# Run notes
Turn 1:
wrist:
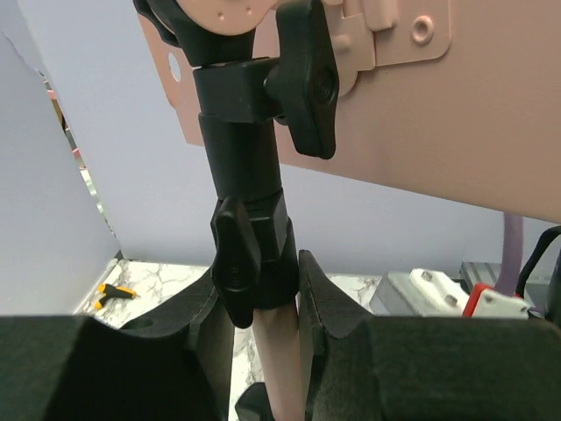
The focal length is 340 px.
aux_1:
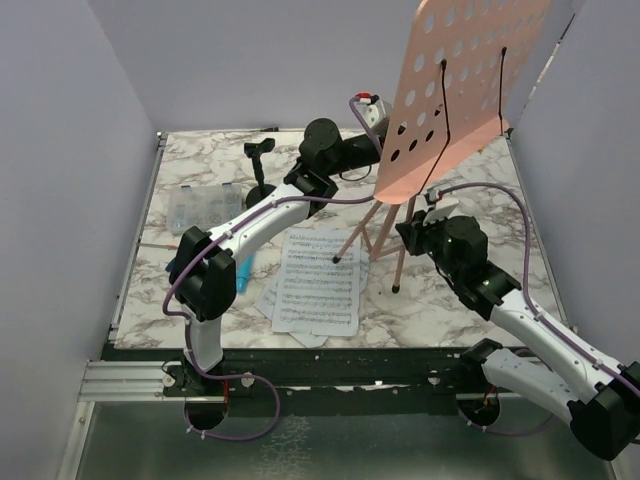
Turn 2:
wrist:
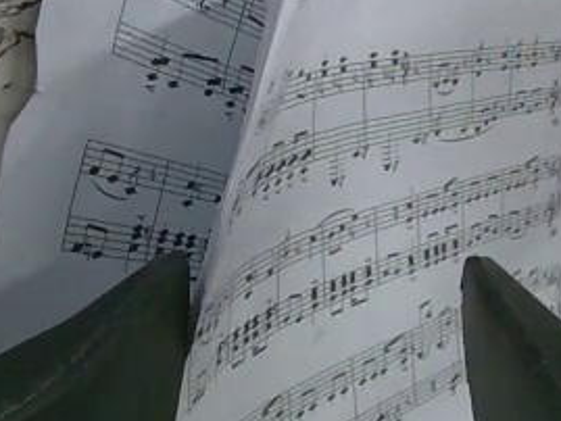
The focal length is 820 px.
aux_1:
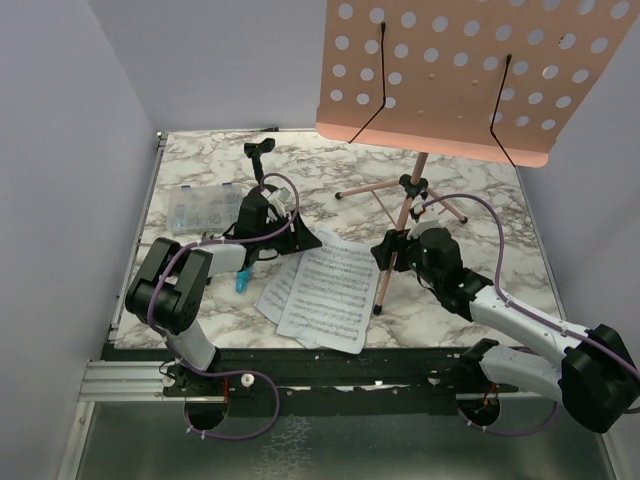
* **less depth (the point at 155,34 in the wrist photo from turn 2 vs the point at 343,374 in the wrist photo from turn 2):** the point at 155,34 in the wrist photo from turn 2
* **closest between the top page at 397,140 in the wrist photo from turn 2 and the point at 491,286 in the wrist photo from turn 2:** the point at 491,286 in the wrist photo from turn 2
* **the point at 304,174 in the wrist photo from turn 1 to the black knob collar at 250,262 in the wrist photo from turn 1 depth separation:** 513 millimeters
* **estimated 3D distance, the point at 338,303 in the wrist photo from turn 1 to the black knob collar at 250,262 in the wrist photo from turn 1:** 26 millimeters
